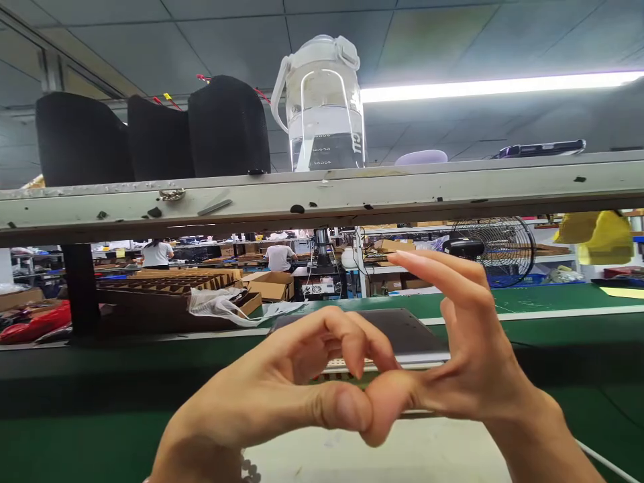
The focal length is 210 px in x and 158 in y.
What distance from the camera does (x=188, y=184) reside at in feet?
0.713

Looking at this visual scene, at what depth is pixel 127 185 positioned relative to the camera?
21.9 cm

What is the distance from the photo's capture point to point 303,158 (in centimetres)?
27.9

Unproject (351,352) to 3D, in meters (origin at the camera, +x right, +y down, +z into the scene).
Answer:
(0.015, 0.072, 0.103)

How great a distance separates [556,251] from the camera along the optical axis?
8.229ft

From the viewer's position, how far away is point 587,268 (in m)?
2.668

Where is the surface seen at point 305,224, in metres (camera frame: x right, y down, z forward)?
(-0.046, -0.063, 0.581)

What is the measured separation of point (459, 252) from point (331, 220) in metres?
1.091

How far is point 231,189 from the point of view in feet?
0.719

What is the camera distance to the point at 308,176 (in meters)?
0.216

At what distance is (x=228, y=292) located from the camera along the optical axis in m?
0.829

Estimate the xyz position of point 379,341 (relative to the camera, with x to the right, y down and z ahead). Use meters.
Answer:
(0.034, 0.078, 0.123)

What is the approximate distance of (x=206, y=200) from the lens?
217 millimetres
